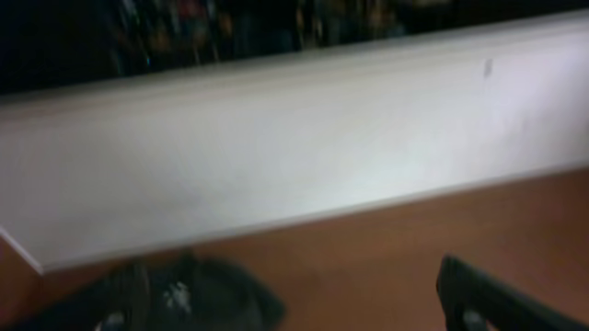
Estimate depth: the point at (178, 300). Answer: 0.423 meters
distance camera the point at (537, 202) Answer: 0.723 meters
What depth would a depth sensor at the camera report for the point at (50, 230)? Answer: 0.652 meters
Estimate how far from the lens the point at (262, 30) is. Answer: 0.543 meters
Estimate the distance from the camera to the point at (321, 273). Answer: 0.622 meters
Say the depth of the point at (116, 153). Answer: 0.568 meters
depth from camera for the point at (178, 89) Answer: 0.518 meters
